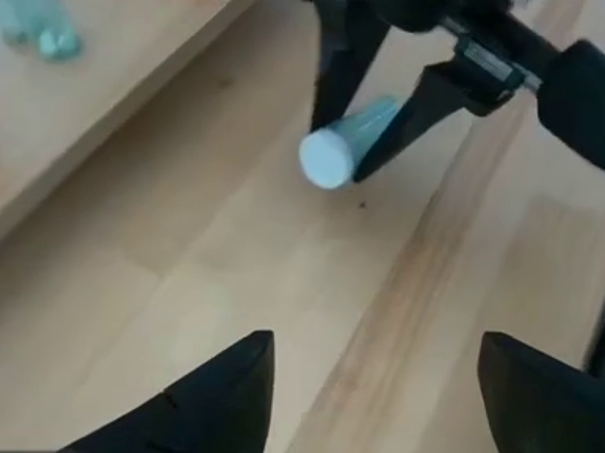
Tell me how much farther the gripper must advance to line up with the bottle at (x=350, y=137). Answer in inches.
Close to 6 inches.

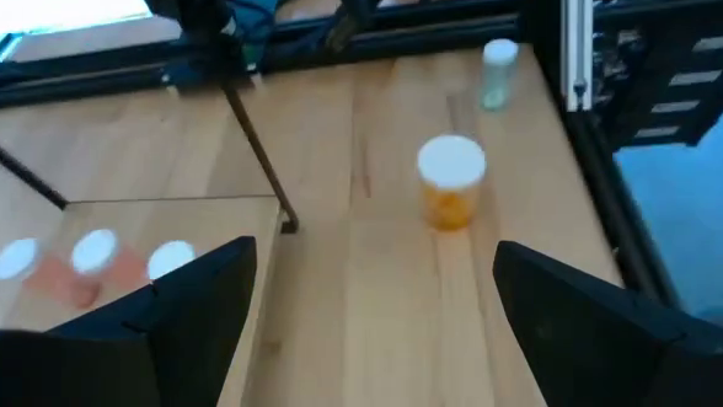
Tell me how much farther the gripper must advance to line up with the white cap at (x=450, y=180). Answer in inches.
Close to 6 inches.

